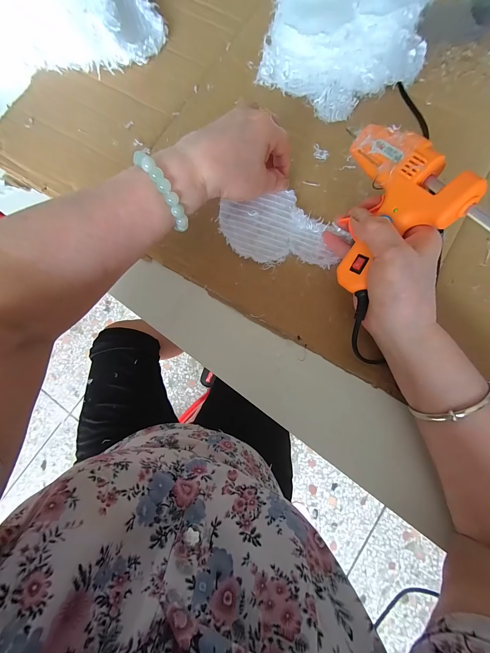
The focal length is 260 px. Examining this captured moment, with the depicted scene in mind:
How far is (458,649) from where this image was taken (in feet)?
0.497

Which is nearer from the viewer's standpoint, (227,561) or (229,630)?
(229,630)

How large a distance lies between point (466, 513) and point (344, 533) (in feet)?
3.110

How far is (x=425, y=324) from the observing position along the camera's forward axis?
19.6 centimetres

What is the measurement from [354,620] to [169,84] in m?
0.558

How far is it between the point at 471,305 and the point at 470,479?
6.50 inches

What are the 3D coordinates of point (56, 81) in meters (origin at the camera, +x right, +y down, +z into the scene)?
(-0.242, -0.315, 0.333)

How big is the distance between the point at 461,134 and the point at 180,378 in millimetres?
1007

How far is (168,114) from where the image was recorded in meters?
0.321

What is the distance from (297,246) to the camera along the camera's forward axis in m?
0.274

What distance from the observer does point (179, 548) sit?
20.3 centimetres

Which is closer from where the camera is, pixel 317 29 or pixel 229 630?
pixel 229 630

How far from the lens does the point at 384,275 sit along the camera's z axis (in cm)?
19.3

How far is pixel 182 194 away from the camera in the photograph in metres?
0.199

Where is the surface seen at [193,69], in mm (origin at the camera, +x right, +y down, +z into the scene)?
(-66, -330, 333)

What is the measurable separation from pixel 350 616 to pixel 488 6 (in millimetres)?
679

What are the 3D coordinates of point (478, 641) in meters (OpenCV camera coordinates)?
(0.136, 0.184, 0.151)

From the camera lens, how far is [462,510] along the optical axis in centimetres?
20.6

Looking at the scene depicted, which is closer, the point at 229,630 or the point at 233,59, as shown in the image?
the point at 229,630

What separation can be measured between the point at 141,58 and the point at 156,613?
0.543m

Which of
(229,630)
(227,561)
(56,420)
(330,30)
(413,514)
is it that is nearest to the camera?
(229,630)

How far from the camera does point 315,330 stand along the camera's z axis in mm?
264

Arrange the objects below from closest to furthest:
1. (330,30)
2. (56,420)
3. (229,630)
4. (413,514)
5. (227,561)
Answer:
(229,630), (227,561), (413,514), (330,30), (56,420)
